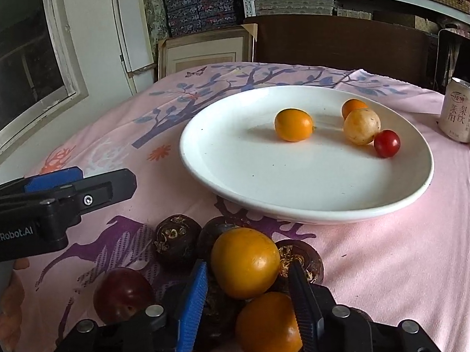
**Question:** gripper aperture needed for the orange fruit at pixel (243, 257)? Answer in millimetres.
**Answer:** I'd estimate 35 mm.

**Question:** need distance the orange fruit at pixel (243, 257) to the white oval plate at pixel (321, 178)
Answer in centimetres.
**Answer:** About 13 cm, straight-line.

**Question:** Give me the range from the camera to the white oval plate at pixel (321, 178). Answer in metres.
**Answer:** Somewhere near 0.21 m.

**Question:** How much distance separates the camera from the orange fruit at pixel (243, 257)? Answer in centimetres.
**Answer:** About 11 cm.

